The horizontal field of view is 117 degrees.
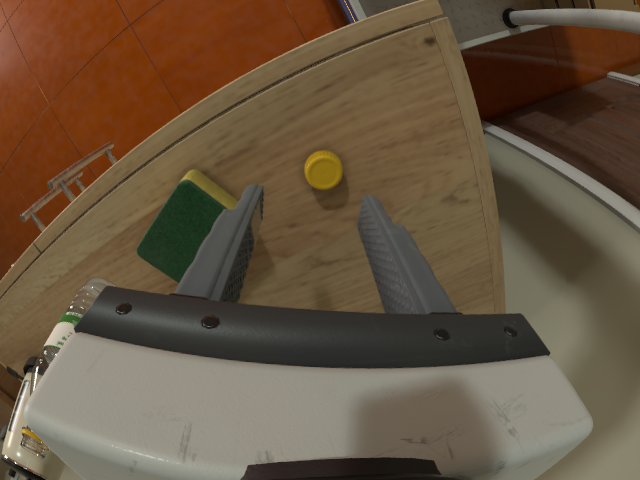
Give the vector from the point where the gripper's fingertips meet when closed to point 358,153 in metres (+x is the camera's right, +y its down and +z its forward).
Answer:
(0.038, -0.051, 0.050)

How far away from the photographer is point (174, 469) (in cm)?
3.8

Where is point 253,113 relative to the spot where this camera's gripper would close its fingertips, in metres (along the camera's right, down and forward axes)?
(-0.047, -0.078, 0.025)

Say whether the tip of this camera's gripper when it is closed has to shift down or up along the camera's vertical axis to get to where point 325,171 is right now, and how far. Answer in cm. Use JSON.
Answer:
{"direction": "up", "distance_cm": 3.3}

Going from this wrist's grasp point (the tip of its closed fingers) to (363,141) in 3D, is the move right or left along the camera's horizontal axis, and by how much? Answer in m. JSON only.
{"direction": "right", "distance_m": 0.042}

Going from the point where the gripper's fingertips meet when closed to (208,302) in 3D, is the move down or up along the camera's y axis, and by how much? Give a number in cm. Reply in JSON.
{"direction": "down", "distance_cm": 3.8}

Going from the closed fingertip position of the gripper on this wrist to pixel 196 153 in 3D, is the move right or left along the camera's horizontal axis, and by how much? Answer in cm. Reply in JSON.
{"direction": "left", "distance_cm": 9.9}

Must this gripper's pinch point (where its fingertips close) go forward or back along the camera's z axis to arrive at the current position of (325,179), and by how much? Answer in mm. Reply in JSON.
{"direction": "forward", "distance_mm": 47}

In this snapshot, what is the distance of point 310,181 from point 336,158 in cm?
2.8

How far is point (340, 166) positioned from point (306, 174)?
28mm

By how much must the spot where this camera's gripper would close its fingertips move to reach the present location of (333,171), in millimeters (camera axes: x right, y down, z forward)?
(16, -33, 44)

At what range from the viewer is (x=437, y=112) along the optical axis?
9.44 inches

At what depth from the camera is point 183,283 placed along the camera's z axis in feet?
0.323

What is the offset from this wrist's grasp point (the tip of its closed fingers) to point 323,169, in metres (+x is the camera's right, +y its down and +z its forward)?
(0.008, -0.035, 0.042)

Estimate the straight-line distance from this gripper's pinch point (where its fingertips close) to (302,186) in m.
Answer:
0.068

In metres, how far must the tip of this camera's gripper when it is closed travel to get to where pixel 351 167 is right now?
0.076

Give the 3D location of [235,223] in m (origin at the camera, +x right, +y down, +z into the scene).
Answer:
(-0.039, -0.008, 0.142)

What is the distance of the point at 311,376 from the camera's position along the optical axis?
6.0cm

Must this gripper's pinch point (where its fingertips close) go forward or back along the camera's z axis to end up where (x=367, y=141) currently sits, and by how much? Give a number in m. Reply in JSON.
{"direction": "forward", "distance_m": 0.044}

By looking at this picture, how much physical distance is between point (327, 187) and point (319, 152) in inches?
1.17
